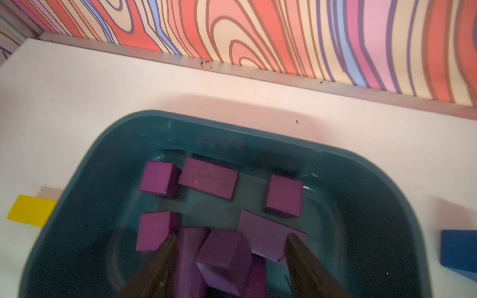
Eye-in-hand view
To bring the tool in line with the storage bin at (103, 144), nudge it left.
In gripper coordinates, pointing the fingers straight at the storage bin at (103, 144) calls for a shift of 4.7 in left and 0.9 in up.
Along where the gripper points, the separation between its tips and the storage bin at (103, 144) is 3.0 in.
